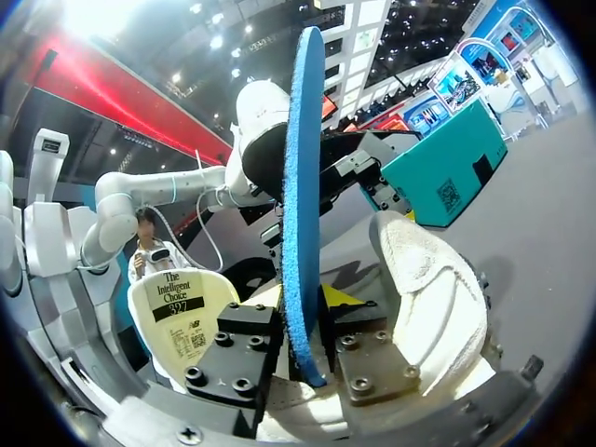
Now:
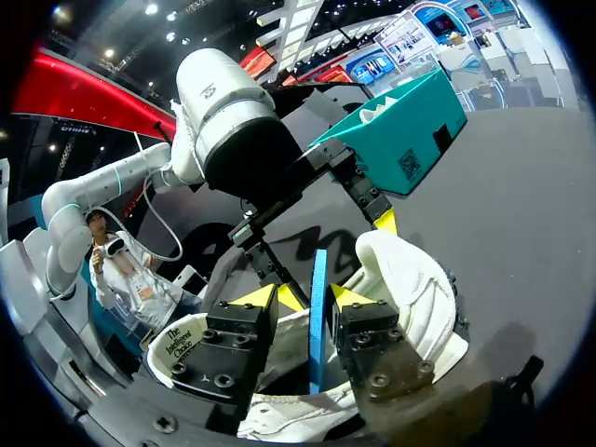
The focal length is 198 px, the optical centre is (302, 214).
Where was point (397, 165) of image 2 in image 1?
[436, 195]
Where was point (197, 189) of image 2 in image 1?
[252, 223]
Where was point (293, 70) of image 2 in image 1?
[354, 118]
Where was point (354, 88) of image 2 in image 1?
[410, 136]
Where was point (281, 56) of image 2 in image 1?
[342, 103]
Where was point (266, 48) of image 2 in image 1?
[327, 94]
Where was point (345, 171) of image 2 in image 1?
[370, 179]
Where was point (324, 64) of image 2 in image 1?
[383, 113]
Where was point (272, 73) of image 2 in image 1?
[334, 119]
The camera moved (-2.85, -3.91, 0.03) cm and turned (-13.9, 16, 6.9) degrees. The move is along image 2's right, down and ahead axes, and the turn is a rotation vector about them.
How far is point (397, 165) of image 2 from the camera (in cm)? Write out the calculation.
Same point in image 1: (436, 195)
Lens distortion: too large to triangulate
Depth ≈ 29.0 cm
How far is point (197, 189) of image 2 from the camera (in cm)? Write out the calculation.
Same point in image 1: (252, 223)
Lens distortion: too large to triangulate
Depth ≈ 236.1 cm
